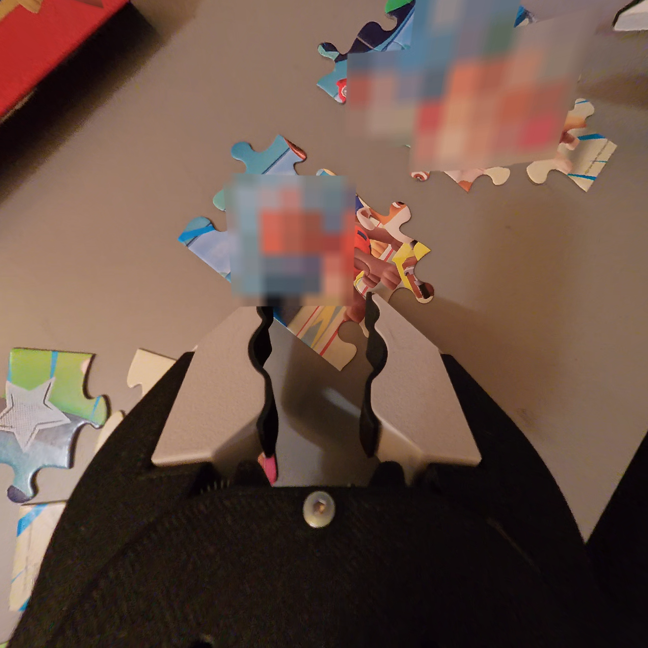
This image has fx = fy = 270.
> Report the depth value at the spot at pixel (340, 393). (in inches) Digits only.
5.9
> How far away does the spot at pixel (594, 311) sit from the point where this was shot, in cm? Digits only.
16.0
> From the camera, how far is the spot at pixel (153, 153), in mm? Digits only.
161
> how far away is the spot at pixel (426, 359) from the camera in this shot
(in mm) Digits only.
91
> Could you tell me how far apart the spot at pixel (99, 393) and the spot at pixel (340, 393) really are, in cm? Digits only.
12.8
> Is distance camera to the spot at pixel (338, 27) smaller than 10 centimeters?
No
